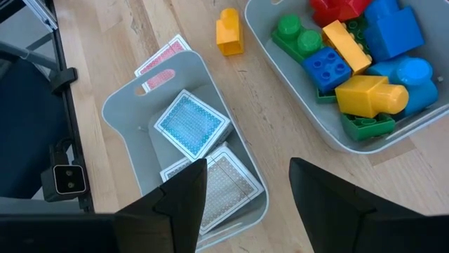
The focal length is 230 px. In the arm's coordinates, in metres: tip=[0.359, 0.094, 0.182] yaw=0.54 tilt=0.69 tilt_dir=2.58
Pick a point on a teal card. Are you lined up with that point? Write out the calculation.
Teal card: at (192, 126)
Where the gripper would land, going straight down: (285, 178)
Gap right in the picture ≈ -0.104 m
Gap up in the picture ≈ 0.061 m
Picture right, in the arm's axes = (cos(yaw), sin(yaw)) = (cos(0.54), sin(0.54)) = (0.858, 0.514)
Picture up, in the arm's axes = (-sin(yaw), cos(yaw)) = (-0.514, 0.858)
Move = gap right × picture right + gap up × picture up = -0.104 × (0.858, 0.514) + 0.061 × (-0.514, 0.858) = (-0.121, -0.001) m
New position = tip + move = (0.359, 0.094) + (-0.121, -0.001) = (0.238, 0.093) m
Length of the move = √((-0.121)² + (-0.001)²) = 0.121 m
Lined up (within 0.02 m)? 0.121 ≥ 0.02, so no
